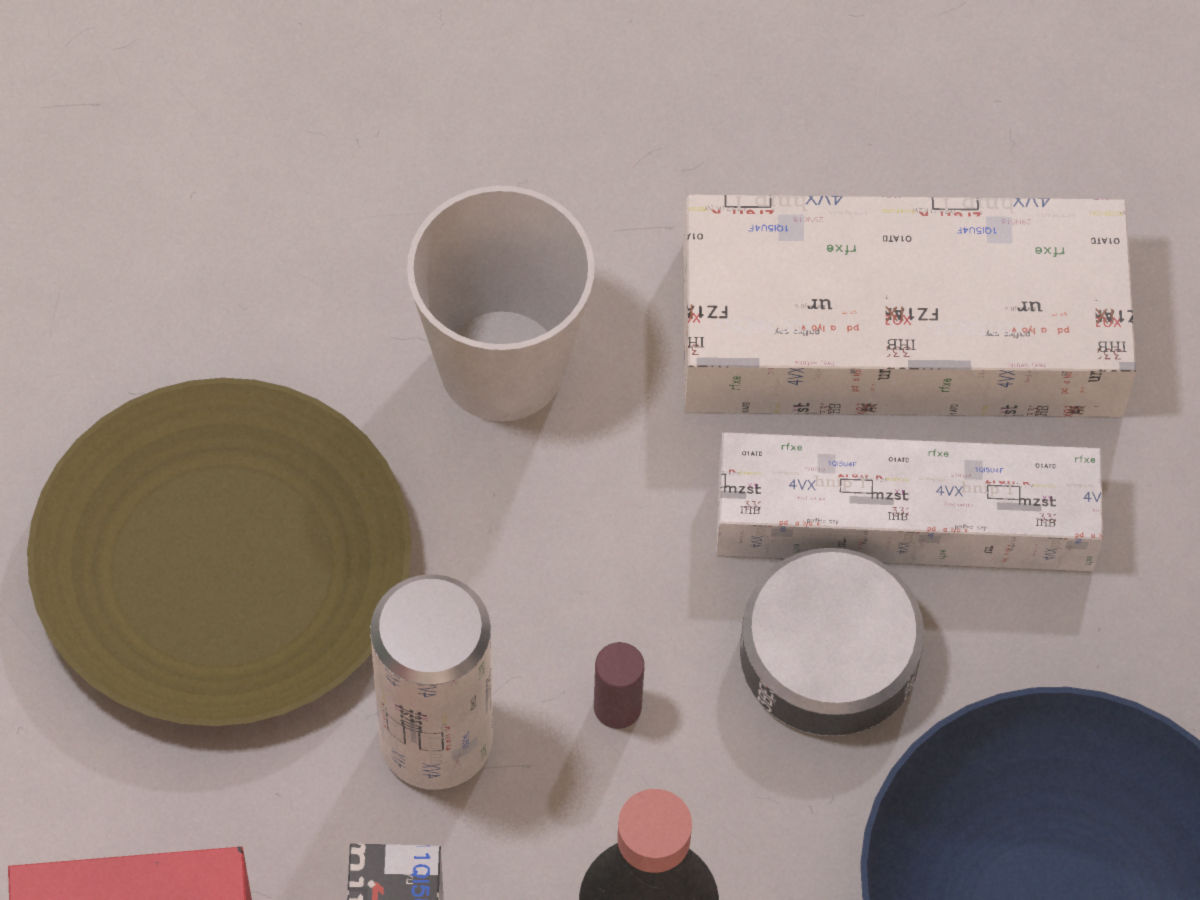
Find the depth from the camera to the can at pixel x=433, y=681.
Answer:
6 feet.
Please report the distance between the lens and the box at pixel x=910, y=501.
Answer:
6 feet.
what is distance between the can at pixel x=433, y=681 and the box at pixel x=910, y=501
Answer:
1 foot.
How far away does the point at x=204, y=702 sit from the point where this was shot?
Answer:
6 feet.
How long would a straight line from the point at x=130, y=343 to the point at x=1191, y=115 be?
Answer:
2 feet.
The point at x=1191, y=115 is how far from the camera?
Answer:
7 feet.
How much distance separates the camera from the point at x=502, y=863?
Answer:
6 feet.
